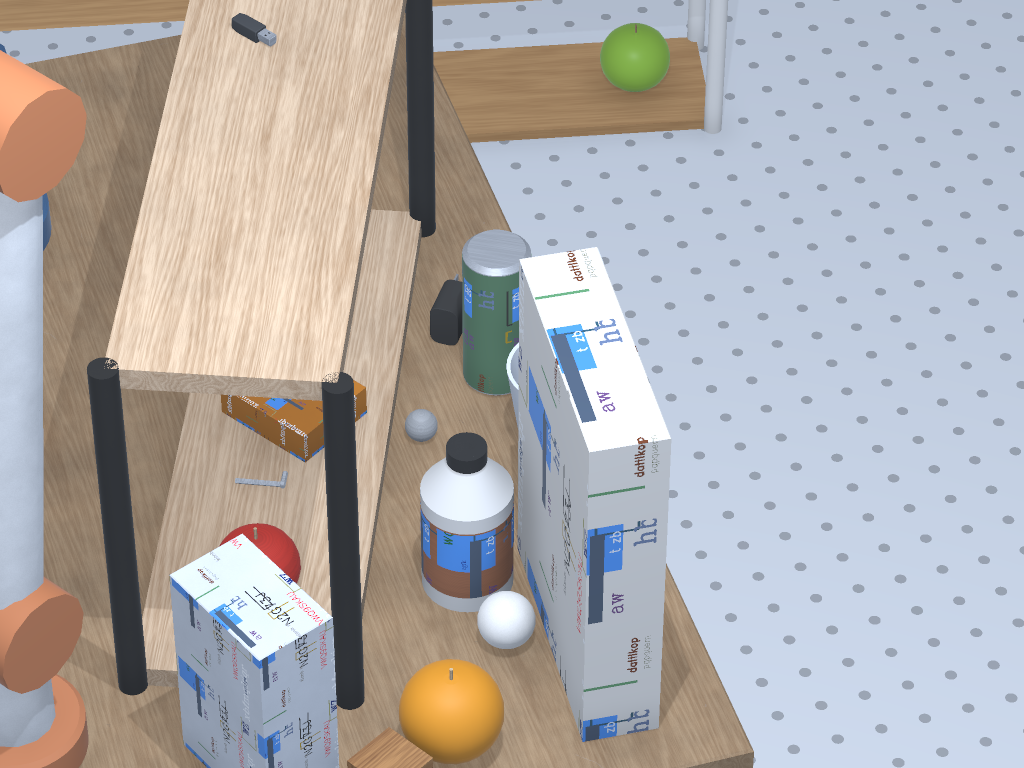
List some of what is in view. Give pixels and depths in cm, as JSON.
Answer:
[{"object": "bottle", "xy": [466, 526], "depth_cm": 281.1}, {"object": "plug", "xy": [447, 313], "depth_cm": 305.9}]

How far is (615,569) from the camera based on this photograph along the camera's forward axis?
8.741 ft

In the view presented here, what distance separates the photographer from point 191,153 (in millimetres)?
2764

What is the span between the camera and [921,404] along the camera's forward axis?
4110mm

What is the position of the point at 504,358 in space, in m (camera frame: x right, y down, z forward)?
(-0.006, -0.020, 3.010)

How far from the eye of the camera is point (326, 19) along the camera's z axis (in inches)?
113.19

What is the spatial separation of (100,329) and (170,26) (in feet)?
4.999

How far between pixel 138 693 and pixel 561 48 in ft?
6.055

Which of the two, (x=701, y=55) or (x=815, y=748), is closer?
(x=815, y=748)

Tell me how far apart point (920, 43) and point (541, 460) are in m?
1.904

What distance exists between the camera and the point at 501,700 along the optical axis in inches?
108.23

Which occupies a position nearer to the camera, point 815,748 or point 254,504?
point 254,504

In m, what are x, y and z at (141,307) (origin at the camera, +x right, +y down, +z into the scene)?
(-0.253, -0.052, 2.646)

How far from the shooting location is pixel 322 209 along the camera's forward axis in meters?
2.720

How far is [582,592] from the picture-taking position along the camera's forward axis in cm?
268.6

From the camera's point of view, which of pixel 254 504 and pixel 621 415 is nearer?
pixel 621 415

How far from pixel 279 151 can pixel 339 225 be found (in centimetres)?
9.2

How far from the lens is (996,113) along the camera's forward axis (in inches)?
175.54
